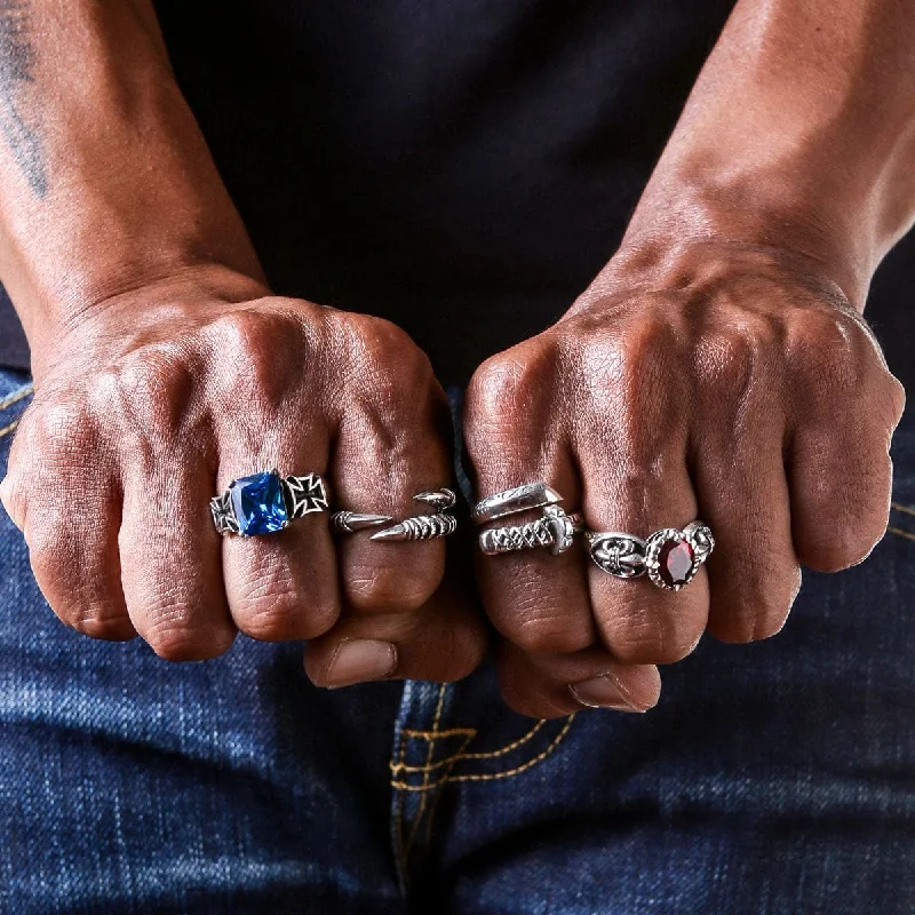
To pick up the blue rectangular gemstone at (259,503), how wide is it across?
1.1 centimetres
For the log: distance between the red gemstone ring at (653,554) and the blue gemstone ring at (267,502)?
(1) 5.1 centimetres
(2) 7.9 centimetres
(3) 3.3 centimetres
(2)
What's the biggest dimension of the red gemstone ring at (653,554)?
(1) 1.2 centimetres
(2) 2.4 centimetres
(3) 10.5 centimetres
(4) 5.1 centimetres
(2)
